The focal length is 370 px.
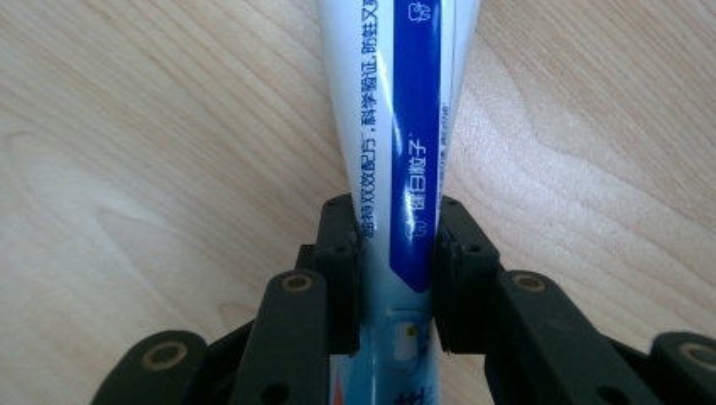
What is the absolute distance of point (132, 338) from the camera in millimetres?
139

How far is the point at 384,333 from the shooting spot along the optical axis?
82 mm

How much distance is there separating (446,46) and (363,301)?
0.06 m

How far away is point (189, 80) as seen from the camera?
0.421 feet

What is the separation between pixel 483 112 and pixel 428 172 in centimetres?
6.1

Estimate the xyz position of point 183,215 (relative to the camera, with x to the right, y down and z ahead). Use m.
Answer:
(-0.063, 0.004, 0.133)

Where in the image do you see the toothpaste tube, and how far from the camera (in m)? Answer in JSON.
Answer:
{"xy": [397, 134], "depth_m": 0.076}

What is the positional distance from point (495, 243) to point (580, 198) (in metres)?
0.03

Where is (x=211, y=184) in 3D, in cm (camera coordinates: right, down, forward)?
(-5.2, -0.7, 13.2)

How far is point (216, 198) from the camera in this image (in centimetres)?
13.2

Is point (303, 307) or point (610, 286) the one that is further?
point (610, 286)

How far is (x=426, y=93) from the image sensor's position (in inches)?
2.96

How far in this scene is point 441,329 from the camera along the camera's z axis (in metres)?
0.08

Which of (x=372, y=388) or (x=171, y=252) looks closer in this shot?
(x=372, y=388)

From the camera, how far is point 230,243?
134mm

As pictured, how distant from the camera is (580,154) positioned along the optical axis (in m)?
0.12

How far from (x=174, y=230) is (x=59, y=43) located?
0.08m
